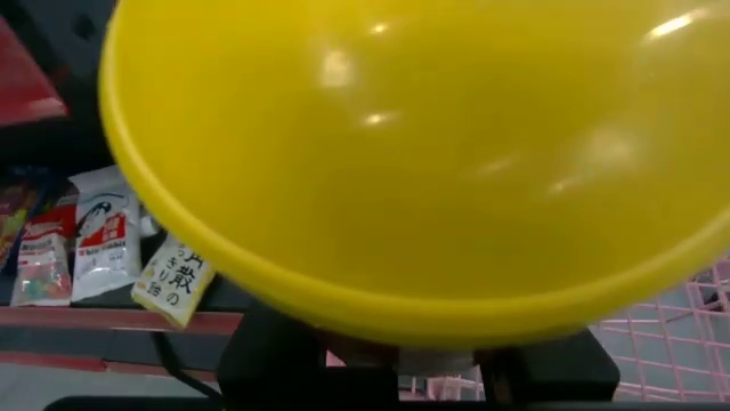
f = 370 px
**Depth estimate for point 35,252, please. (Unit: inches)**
~25 in

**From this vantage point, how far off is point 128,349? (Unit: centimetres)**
~100 cm

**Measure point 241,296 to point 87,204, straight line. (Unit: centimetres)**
~34 cm

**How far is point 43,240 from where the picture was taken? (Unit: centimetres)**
~62 cm

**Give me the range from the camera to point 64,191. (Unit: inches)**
~29 in

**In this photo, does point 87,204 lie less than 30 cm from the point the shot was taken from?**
nope

